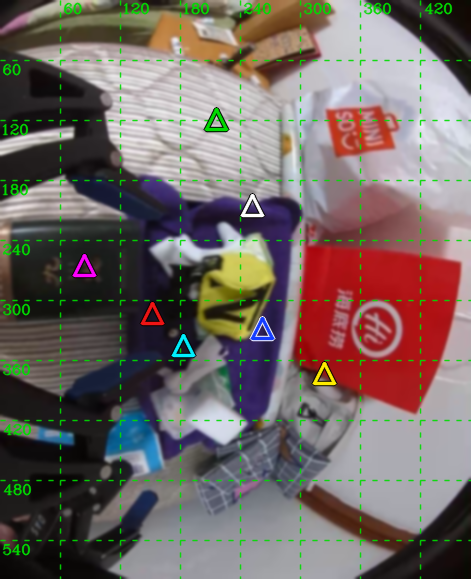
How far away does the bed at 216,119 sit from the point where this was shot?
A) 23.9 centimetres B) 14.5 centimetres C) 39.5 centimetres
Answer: A
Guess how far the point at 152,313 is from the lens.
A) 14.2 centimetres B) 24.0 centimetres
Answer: B
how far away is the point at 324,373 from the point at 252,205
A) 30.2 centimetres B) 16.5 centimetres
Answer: A
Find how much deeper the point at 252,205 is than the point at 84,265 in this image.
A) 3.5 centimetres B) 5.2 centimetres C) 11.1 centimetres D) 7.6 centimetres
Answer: C
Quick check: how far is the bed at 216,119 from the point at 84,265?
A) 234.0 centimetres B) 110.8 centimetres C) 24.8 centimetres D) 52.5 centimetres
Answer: C
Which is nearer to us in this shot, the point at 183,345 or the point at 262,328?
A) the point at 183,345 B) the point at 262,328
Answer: A
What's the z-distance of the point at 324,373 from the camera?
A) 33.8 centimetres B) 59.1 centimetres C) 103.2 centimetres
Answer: A
